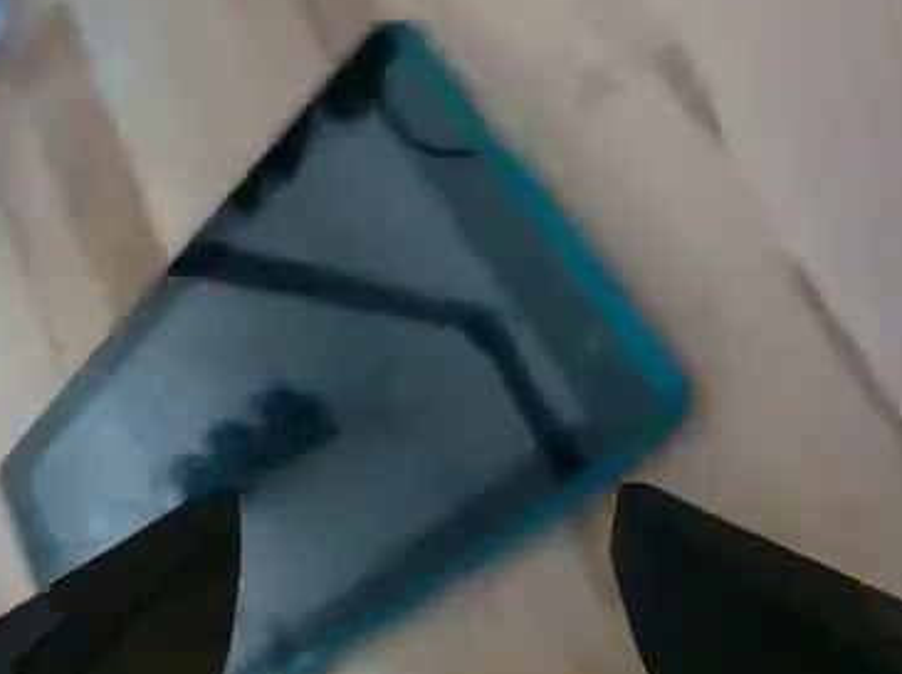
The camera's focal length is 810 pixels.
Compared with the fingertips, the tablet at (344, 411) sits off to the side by 1.4 centimeters to the left.
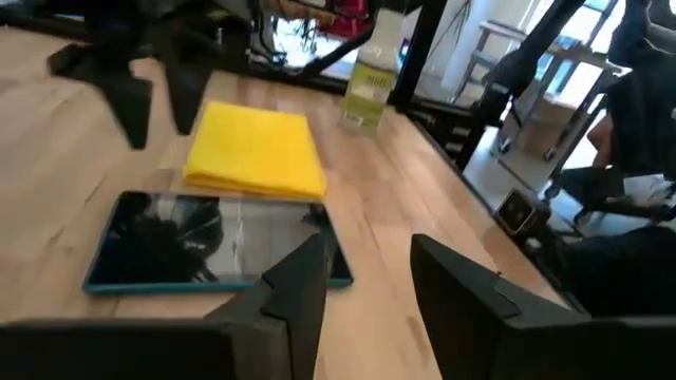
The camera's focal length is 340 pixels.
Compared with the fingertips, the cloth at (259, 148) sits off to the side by 11.3 centimeters to the left.
